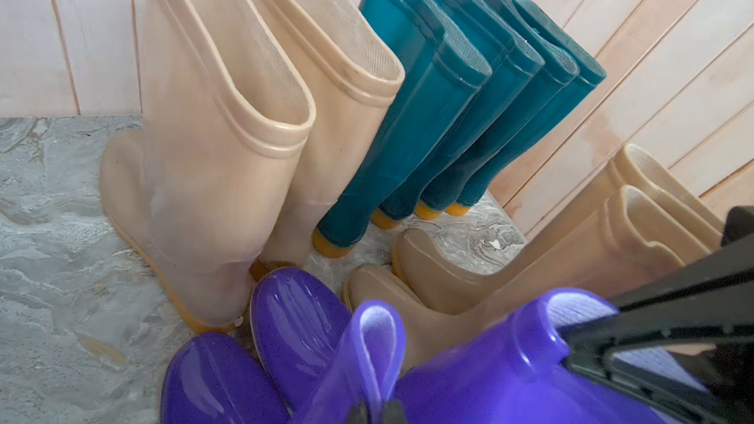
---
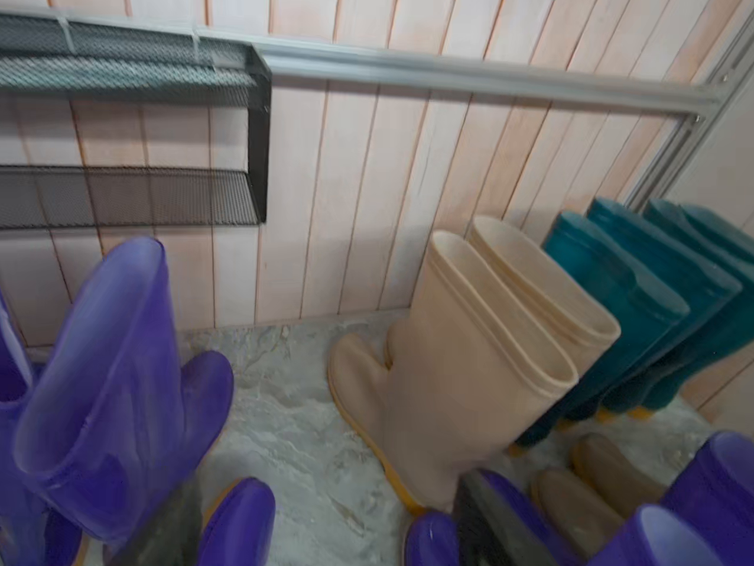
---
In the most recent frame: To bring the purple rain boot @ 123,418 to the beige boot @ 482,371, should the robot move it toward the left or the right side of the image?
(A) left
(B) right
B
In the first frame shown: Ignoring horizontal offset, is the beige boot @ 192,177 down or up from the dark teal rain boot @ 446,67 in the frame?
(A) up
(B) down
B
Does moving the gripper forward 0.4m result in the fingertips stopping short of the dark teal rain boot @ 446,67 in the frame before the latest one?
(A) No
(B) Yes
A
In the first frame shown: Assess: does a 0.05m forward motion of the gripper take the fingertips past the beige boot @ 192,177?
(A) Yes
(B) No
B
